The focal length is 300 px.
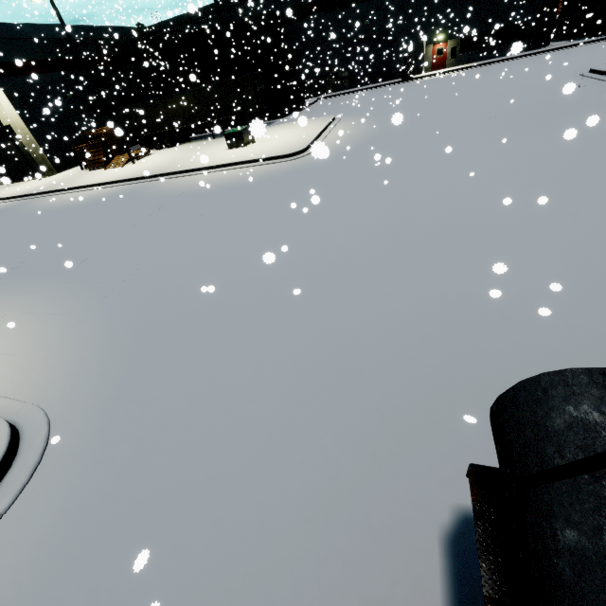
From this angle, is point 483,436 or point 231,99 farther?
point 231,99

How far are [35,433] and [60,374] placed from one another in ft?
4.68

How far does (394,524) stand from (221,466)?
216cm

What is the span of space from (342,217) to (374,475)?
7300 mm

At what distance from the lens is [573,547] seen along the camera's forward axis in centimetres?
112

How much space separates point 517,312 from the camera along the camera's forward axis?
16.2 feet

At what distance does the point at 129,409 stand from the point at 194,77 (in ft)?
28.2

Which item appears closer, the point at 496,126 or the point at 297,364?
the point at 297,364

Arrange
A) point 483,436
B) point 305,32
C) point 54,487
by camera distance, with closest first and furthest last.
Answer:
point 483,436 < point 54,487 < point 305,32

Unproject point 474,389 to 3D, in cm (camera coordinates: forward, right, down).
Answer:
(404, 229, 115)

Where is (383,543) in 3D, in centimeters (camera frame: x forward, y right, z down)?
(299, 80, 238)

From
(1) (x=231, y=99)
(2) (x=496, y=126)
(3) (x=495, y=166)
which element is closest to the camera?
(3) (x=495, y=166)

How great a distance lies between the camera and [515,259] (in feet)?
19.6

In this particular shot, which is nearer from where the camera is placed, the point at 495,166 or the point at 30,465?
the point at 30,465

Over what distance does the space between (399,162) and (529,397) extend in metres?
12.5

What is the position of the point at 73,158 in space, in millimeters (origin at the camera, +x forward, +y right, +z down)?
(30422, -23054, -14498)

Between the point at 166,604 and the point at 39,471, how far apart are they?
9.62ft

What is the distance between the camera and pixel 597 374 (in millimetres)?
1448

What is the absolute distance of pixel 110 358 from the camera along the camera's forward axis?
6094mm

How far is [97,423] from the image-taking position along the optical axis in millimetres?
4871

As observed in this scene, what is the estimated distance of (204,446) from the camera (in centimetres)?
417

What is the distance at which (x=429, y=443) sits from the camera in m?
3.62

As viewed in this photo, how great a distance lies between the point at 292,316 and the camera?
5.98 metres
